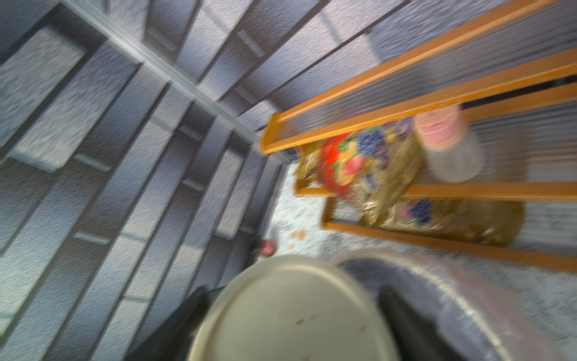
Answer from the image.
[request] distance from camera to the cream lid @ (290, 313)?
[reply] 80 mm
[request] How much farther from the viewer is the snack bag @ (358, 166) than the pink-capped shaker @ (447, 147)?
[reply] 120 mm
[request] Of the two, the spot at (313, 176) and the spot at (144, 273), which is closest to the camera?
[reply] The spot at (313, 176)
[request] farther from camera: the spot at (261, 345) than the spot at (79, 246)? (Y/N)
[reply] N
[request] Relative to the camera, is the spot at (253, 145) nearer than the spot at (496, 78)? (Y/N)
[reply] N
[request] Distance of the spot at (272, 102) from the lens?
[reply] 670 mm
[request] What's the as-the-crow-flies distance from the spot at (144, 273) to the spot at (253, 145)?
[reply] 568 mm
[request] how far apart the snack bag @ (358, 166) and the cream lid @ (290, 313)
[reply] 326 mm
